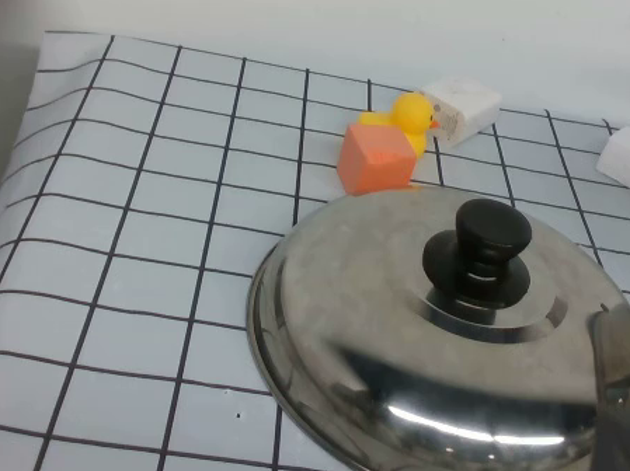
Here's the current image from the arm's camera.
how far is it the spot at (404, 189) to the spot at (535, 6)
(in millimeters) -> Somewhere around 224 mm.
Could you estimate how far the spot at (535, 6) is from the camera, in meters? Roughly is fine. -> Looks like 0.67 m.
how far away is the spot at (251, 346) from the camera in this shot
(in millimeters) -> Its depth is about 429 mm.
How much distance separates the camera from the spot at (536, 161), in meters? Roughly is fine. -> About 0.65 m from the camera.
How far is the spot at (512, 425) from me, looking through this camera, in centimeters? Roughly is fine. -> It's roughly 38 cm from the lens.
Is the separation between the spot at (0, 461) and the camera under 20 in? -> Yes.
